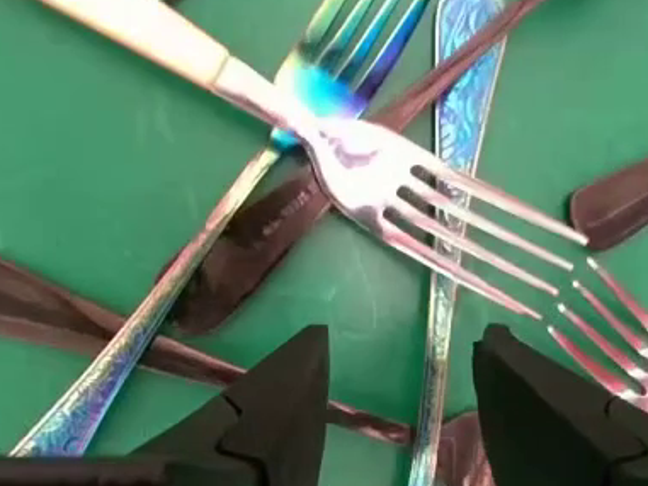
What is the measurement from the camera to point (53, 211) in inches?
5.55

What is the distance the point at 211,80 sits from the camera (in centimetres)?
14.1

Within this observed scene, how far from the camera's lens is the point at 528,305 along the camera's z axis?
0.15 metres

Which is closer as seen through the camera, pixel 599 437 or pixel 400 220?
pixel 599 437

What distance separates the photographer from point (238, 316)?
5.64 inches

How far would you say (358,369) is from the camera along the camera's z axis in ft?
0.47

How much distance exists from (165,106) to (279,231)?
44mm

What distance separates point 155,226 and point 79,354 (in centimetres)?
3.6

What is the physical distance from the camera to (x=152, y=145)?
0.14 meters

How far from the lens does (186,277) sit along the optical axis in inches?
5.54

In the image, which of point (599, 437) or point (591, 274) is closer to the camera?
point (599, 437)

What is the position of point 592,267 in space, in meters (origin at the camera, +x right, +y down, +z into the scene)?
(0.076, 0.007, 0.153)

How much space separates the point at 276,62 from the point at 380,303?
7.1 centimetres

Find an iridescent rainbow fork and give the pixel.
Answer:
[182,267]

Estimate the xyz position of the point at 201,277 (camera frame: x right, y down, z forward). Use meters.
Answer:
(-0.031, 0.009, 0.142)

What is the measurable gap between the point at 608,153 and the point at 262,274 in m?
0.10

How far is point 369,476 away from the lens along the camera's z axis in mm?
142

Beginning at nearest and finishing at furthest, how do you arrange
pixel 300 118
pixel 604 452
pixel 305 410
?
pixel 604 452 → pixel 305 410 → pixel 300 118

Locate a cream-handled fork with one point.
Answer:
[359, 162]
